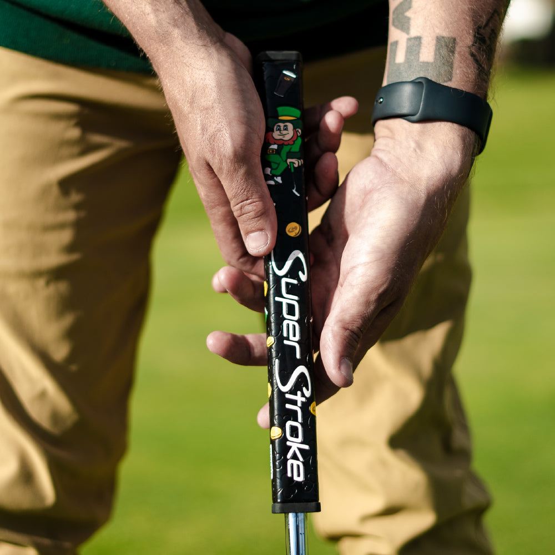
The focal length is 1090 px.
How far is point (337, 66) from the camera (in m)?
0.729
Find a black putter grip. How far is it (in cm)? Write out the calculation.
Location: (288, 291)
Opposite edges: (282, 51), (295, 511)
Span in pixels = √((295 − 282)² + (511 − 51)²) = 460 px
Physical span ≈ 26.1 cm
Distance from the camera = focal length × physical span / span in pixels = 1090 × 26.1 / 460 = 61.8 cm
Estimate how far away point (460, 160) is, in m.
0.606
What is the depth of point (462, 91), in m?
0.612
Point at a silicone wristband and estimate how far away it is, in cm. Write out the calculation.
Location: (433, 106)
Opposite edges: (376, 95), (490, 116)
Span in pixels = √((490 − 376)² + (116 − 95)²) = 116 px
Physical span ≈ 6.5 cm
Distance from the camera = focal length × physical span / span in pixels = 1090 × 6.5 / 116 = 61.1 cm
